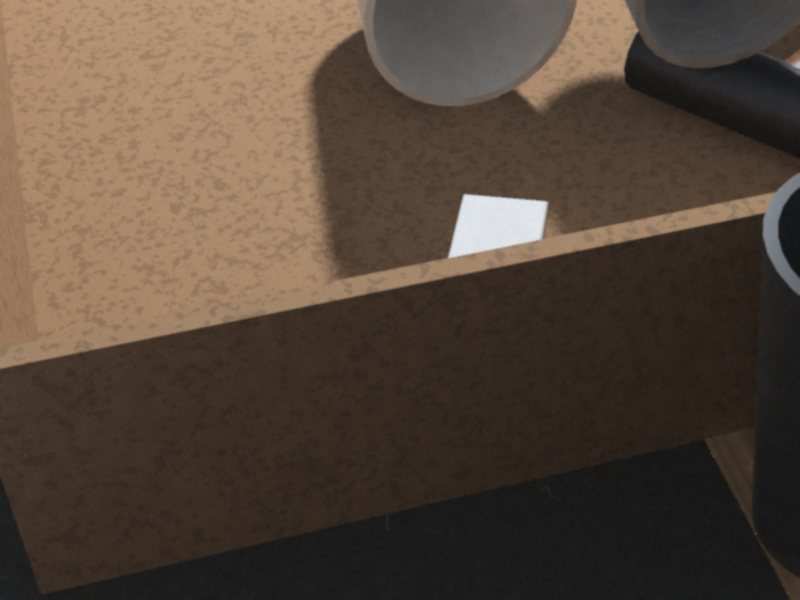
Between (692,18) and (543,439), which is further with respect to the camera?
(692,18)

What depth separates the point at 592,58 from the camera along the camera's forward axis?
0.499 meters

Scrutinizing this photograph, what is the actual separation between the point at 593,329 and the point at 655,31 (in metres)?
0.152

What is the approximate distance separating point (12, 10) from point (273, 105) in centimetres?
12.9

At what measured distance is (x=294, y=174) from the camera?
0.451 metres

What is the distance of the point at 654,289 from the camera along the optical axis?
12.61 inches

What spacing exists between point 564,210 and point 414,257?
52 millimetres

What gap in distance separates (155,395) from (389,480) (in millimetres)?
69

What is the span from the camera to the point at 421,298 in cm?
30.2

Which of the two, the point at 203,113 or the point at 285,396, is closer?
the point at 285,396

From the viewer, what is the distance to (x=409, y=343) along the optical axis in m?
0.310

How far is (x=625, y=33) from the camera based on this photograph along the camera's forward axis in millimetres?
511

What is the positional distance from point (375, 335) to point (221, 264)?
0.124 m

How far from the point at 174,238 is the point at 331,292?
0.143 meters

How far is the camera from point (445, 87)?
478mm

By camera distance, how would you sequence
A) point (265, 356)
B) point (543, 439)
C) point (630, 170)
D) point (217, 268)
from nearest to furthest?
1. point (265, 356)
2. point (543, 439)
3. point (217, 268)
4. point (630, 170)

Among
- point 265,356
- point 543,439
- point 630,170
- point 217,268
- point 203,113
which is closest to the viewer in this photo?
point 265,356

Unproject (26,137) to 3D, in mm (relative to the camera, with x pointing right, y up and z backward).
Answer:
(-129, 56, -472)

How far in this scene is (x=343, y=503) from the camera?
34.0 centimetres

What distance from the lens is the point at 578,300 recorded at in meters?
0.316

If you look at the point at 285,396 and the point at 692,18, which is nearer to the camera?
the point at 285,396

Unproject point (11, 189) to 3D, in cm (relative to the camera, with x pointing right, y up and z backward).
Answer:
(-11.6, 3.3, -40.9)

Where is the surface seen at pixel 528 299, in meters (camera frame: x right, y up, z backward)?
(0.029, 0.000, -0.311)
